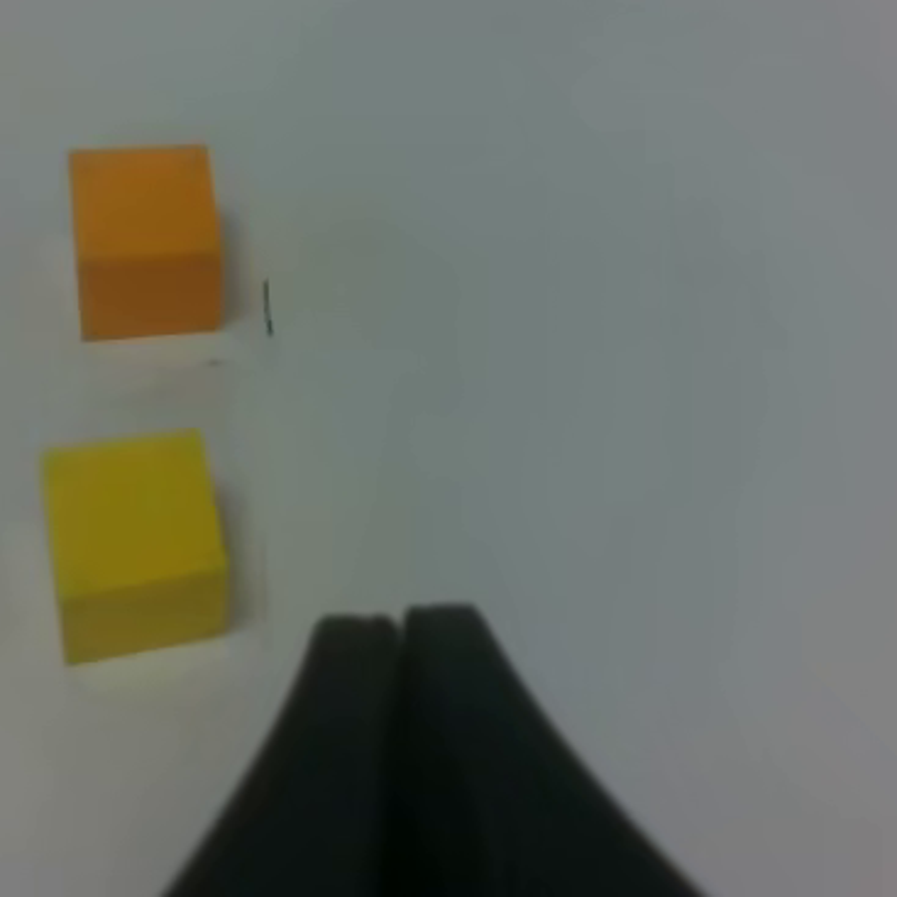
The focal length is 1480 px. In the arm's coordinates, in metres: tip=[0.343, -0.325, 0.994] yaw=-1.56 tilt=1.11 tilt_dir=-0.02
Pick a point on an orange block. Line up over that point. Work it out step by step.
Orange block: pixel (145, 211)
Spot straight below the gripper: below the picture
Offset right in the picture: about -0.036 m
Offset up in the picture: about 0.243 m
Picture right, in the arm's axes = (cos(yaw), sin(yaw)) = (cos(-1.56), sin(-1.56)) = (0.011, -1.000)
Picture up, in the arm's axes = (-sin(yaw), cos(yaw)) = (1.000, 0.011)
Move = offset right * picture right + offset up * picture up = -0.036 * (0.011, -1.000) + 0.243 * (1.000, 0.011) = (0.243, 0.039) m
Target = tip + move = (0.343, -0.325) + (0.243, 0.039) = (0.586, -0.286) m
Distance to move = sqrt(0.243^2 + 0.039^2) = 0.246 m
Lined up already (within 0.02 m)? 0.246 >= 0.02, so no
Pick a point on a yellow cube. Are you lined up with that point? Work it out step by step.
Yellow cube: pixel (140, 560)
Spot straight below the gripper: below the picture
Offset right in the picture: about -0.032 m
Offset up in the picture: about 0.134 m
Picture right, in the arm's axes = (cos(yaw), sin(yaw)) = (cos(-1.56), sin(-1.56)) = (0.011, -1.000)
Picture up, in the arm's axes = (-sin(yaw), cos(yaw)) = (1.000, 0.011)
Move = offset right * picture right + offset up * picture up = -0.032 * (0.011, -1.000) + 0.134 * (1.000, 0.011) = (0.134, 0.033) m
Target = tip + move = (0.343, -0.325) + (0.134, 0.033) = (0.477, -0.292) m
Distance to move = sqrt(0.134^2 + 0.033^2) = 0.138 m
Lined up (within 0.02 m)? 0.138 >= 0.02, so no
